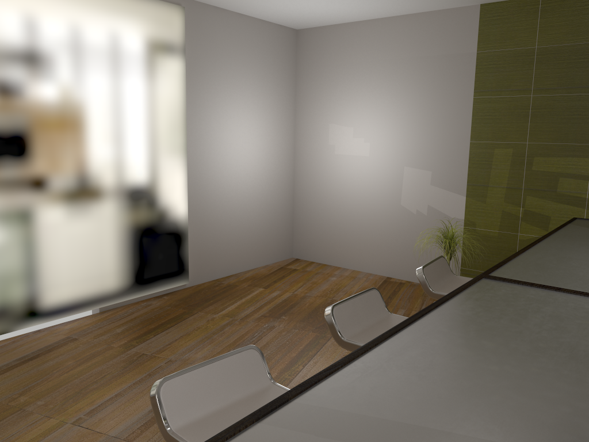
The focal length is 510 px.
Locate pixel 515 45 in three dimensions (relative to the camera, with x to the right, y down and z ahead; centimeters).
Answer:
(198, -157, 457)

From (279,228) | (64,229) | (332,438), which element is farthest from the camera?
(279,228)

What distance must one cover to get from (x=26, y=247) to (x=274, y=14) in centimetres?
328

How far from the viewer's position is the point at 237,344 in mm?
3754

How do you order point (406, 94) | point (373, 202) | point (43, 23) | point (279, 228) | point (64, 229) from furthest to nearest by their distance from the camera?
point (279, 228) → point (373, 202) → point (406, 94) → point (64, 229) → point (43, 23)

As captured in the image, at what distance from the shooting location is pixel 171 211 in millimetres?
4822

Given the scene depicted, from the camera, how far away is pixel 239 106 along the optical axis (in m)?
5.40

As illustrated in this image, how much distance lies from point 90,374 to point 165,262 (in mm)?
1701

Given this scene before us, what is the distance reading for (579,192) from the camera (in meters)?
4.40

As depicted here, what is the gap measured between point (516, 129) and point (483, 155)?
0.37 meters

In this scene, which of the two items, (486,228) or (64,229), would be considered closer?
(64,229)

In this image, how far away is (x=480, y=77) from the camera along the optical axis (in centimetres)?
479

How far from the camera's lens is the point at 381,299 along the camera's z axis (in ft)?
7.56

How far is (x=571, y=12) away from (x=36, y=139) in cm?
440

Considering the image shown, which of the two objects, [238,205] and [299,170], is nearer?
[238,205]

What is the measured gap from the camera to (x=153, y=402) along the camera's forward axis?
4.55ft

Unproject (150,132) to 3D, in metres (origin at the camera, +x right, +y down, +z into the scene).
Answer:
(-1.28, -0.79, 4.53)

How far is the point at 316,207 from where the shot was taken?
614 centimetres

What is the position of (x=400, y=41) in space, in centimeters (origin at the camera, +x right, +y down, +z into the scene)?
(109, -184, 523)

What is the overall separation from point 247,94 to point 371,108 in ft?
4.43

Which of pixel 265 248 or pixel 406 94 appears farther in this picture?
pixel 265 248

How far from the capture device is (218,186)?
529cm

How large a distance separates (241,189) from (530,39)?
10.3 feet
